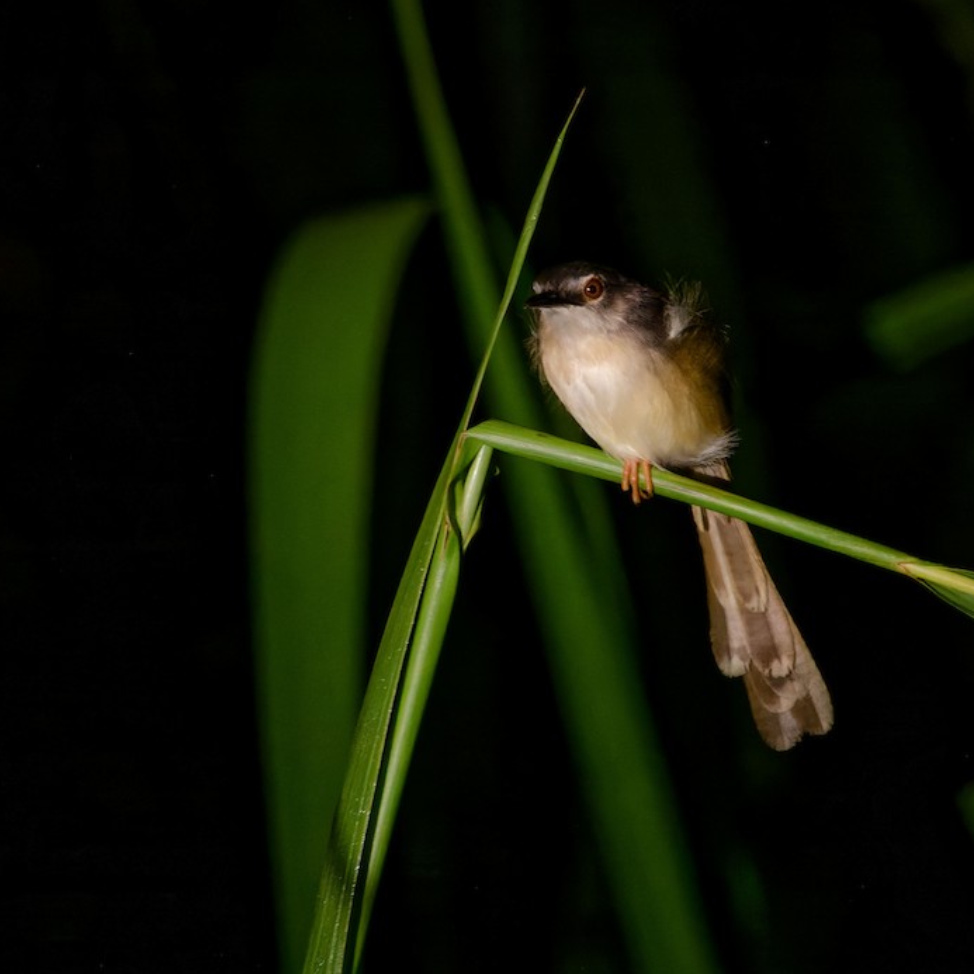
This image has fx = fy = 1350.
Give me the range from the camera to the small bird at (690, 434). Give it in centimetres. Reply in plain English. The z-distance from the camera to the small bird at (690, 434) is 29.7 centimeters.
